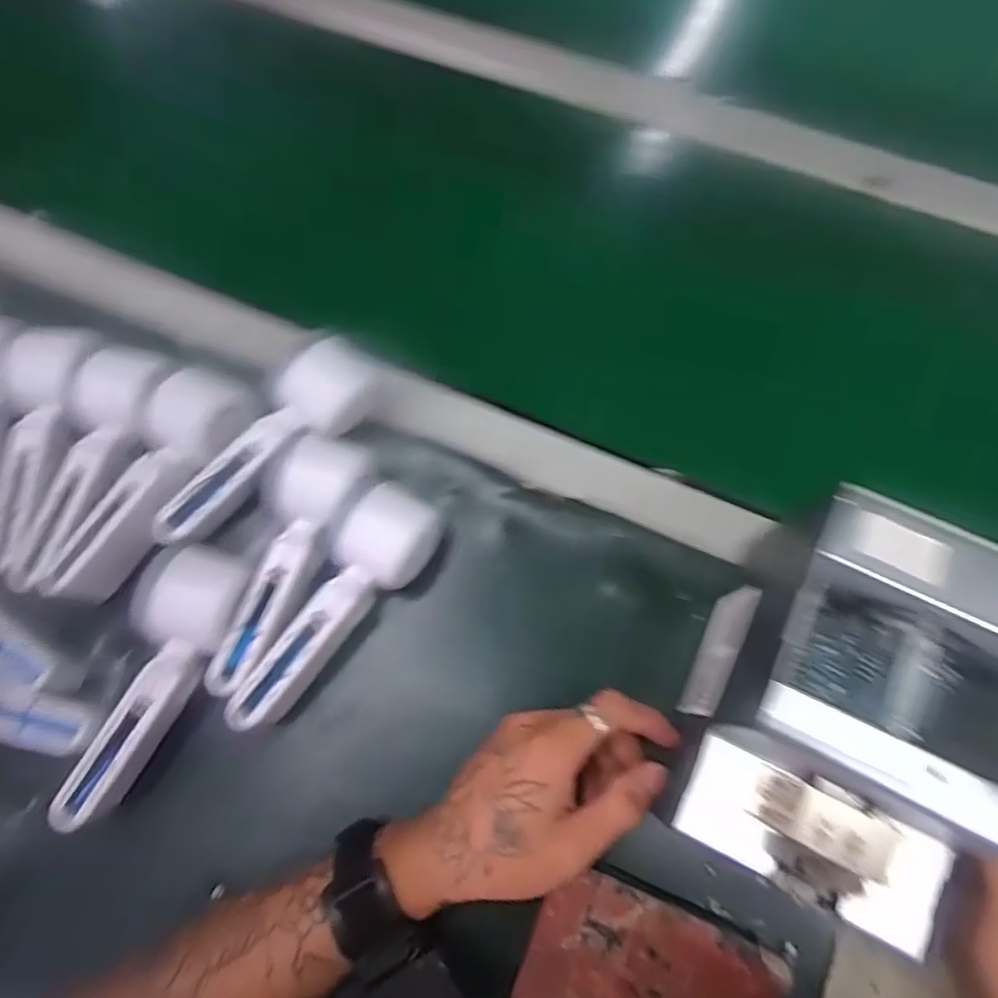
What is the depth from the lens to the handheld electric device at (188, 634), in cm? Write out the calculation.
Edge pixels: (202, 545), (68, 833)
Actual size across the line of sight ≈ 19.4 cm
Size in the image = √((202 - 68)² + (833 - 545)²) = 318 px
Focal length ≈ 650 px
Distance = focal length × actual size / size in the image = 650 × 19.4 / 318 = 39.7 cm
